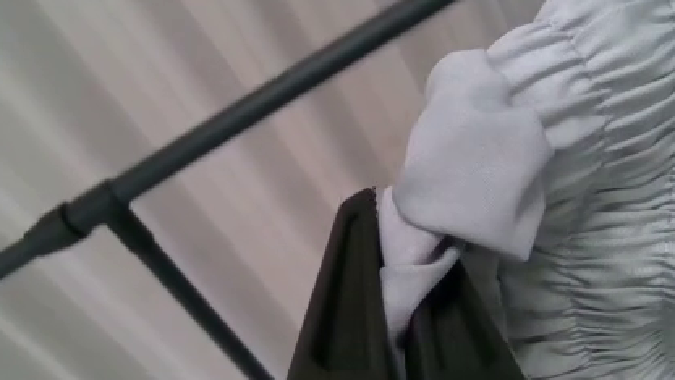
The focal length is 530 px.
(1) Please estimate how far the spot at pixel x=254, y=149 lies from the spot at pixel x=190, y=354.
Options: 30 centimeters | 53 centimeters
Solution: 53 centimeters
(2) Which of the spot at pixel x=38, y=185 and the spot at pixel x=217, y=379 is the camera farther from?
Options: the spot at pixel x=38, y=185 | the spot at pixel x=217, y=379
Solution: the spot at pixel x=217, y=379
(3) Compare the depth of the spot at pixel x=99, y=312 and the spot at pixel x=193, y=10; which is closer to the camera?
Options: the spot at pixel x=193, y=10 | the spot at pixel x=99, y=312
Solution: the spot at pixel x=193, y=10
